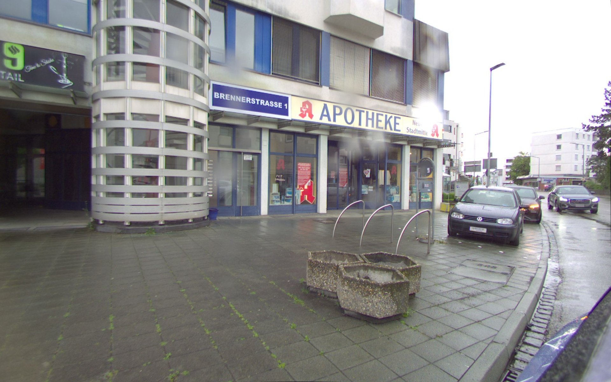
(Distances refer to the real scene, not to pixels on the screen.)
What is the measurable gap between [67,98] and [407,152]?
43.2 feet

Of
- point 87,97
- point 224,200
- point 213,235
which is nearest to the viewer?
point 213,235

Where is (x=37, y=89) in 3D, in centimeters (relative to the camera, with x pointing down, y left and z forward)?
(-234, 657, 787)

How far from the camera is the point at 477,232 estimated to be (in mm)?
8069

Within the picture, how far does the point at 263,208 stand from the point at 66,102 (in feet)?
21.0

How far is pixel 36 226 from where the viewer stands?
7.84m

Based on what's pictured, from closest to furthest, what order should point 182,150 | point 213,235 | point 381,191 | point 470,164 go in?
point 213,235 → point 182,150 → point 381,191 → point 470,164

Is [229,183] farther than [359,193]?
No

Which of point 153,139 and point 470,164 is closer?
point 153,139

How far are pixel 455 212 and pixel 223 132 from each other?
845 cm

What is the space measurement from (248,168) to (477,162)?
41.3 meters

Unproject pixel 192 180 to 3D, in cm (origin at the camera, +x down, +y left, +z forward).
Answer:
(-19, 341, 985)

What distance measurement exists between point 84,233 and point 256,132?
6.35 metres

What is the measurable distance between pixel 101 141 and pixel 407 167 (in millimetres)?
12429

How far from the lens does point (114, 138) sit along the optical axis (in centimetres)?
896

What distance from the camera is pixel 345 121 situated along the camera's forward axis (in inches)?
506

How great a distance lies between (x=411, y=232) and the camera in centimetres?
895

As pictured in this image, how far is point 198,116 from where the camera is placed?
8266 millimetres

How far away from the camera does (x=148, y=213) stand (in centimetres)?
736

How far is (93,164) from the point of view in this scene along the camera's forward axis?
25.9 ft

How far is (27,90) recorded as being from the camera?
25.5 ft

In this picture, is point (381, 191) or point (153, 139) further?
point (381, 191)

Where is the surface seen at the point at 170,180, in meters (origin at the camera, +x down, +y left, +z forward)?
(-0.26, 5.13, 12.32)
